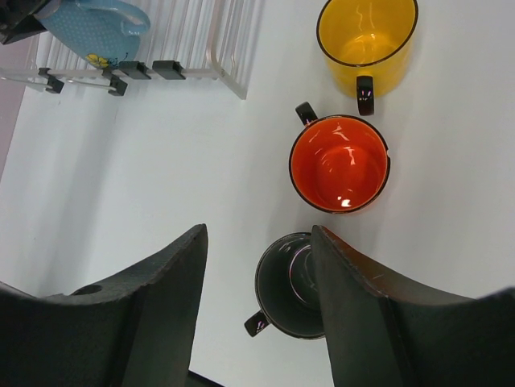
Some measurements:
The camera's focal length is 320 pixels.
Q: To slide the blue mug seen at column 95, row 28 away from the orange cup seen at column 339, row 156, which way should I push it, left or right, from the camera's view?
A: left
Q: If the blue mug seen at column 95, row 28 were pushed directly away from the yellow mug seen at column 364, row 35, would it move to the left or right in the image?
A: left
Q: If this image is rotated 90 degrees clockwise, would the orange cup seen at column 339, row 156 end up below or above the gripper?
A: below
